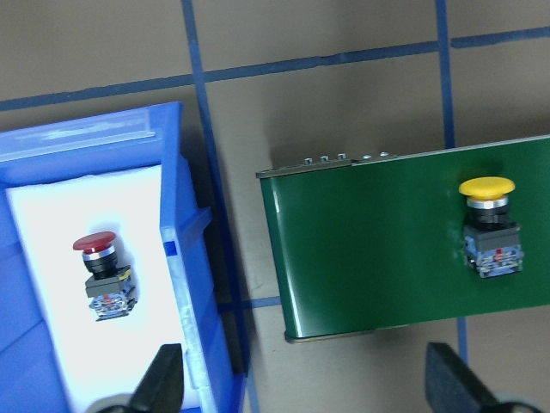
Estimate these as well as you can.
What's the distance between the gripper's fingertips and the yellow button located at column 487, row 188 (millimetres)? Reply in plain English.
Distance is 240 mm.

What's the distance from the claw tips to the red button located at column 94, row 243 (millimetres)? Reply in plain English.
264 mm away.

